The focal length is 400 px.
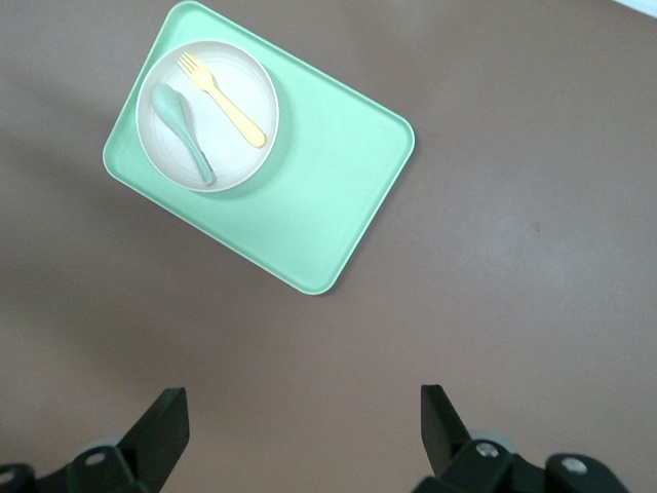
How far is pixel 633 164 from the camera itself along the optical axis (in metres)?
0.494

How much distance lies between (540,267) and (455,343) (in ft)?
0.491

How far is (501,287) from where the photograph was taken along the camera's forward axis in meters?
0.524

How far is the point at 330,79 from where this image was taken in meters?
0.525

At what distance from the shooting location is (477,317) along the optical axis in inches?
20.90

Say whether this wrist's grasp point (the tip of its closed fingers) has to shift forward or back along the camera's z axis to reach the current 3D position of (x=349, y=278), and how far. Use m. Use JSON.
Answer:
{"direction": "forward", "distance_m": 0.383}

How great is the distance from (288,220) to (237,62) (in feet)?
0.732

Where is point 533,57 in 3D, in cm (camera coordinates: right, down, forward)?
(25.6, -24.2, 49.8)

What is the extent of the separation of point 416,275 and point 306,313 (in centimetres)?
16.0

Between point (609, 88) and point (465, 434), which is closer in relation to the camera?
point (465, 434)

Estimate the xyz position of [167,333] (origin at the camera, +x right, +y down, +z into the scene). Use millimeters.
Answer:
(-241, 126, 584)

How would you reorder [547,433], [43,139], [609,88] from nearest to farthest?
[609,88], [547,433], [43,139]

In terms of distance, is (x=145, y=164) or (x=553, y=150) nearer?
(x=553, y=150)

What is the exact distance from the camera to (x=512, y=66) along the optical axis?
1.647 ft

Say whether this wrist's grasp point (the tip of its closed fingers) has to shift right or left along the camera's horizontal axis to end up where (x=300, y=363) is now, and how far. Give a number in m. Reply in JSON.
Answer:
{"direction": "left", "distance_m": 0.033}

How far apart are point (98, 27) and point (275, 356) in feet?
1.753

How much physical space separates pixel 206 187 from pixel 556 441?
586mm

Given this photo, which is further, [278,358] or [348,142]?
[278,358]

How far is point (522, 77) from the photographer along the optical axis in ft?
1.646

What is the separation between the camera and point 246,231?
0.556 m

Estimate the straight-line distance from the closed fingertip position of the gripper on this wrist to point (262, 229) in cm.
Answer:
40.7

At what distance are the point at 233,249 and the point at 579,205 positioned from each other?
462mm

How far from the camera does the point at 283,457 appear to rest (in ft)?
1.892

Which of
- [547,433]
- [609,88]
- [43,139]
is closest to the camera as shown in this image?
[609,88]

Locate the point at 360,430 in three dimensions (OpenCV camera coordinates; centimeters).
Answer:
(4.2, 25.9, 56.1)

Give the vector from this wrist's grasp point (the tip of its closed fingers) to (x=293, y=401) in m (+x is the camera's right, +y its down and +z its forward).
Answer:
(-0.044, 0.160, 0.405)

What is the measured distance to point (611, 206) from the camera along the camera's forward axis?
50.1 cm
